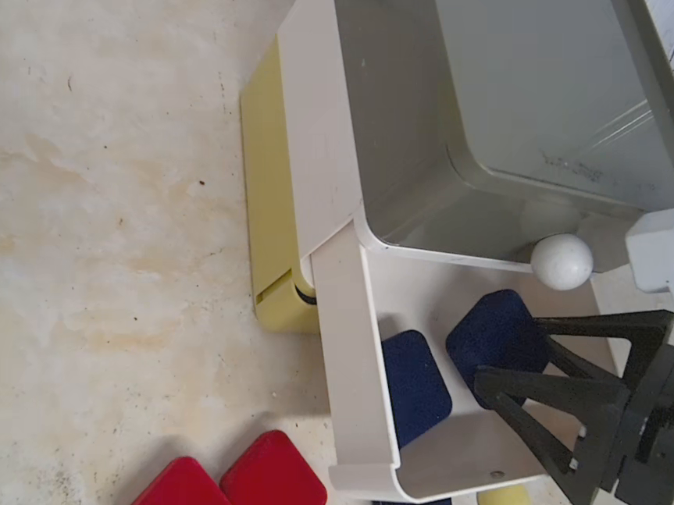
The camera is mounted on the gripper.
**how far between pixel (600,119) and pixel (62,193)
Options: 12.8 inches | 3.3 inches | 8.1 inches | 5.1 inches**
12.8 inches

**How far away does pixel (600,119) sit from the point where this was shot?
Options: 6.3 inches | 12.1 inches | 23.2 inches**
12.1 inches

**What is the depth value of pixel (266,128)?
Options: 15.4 inches | 30.3 inches**
15.4 inches

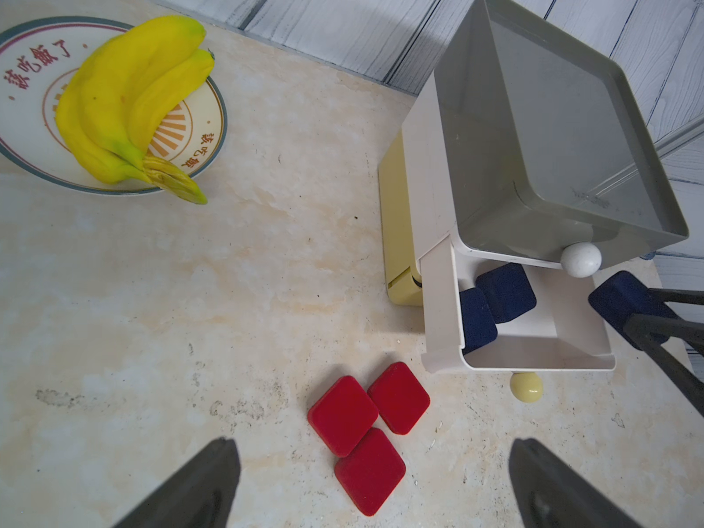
**how far between pixel (251,375) and pixel (336,509)
Options: 2.6 inches | 5.6 inches | 1.2 inches**
5.6 inches

**How far away does pixel (394,50) sit from the point where this was shot?
Options: 2.3 inches | 19.0 inches | 9.5 inches | 4.7 inches**
19.0 inches

**What is the depth value of pixel (661,210)?
Options: 10.0 inches | 18.8 inches**
10.0 inches

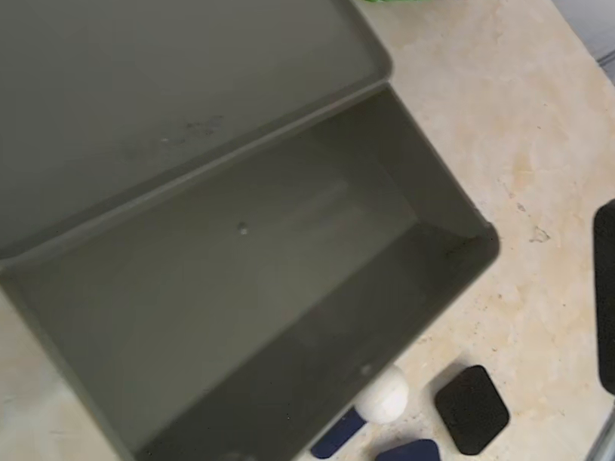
**how far between pixel (241,256) and pixel (575,208)
Options: 17.4 inches | 8.4 inches**
17.4 inches

**How far away does pixel (241,256) sit from the point where this was shot?
Options: 11.3 inches | 20.2 inches | 3.6 inches | 6.4 inches**
11.3 inches

**What is the depth value of pixel (575,208)?
Options: 85.2 inches | 43.0 inches | 21.7 inches**
21.7 inches

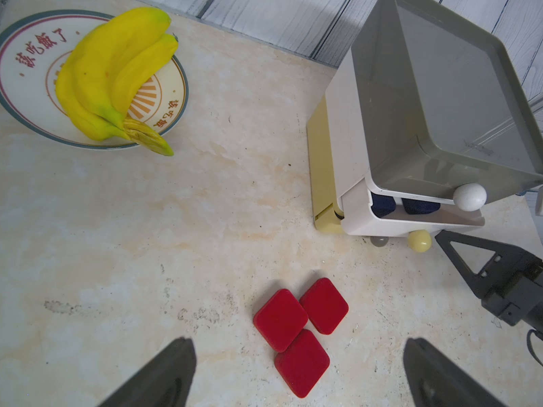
**how far between pixel (305,371) and pixel (153,325)
Options: 7.2 inches | 12.7 inches**
7.2 inches

**How far away does pixel (153,325) sit from the point where this was shot?
Options: 86.4 inches | 20.9 inches | 42.5 inches | 10.3 inches**
10.3 inches

**What is the depth value of pixel (266,245)?
Options: 7.9 inches | 12.9 inches | 34.5 inches | 21.1 inches**
12.9 inches

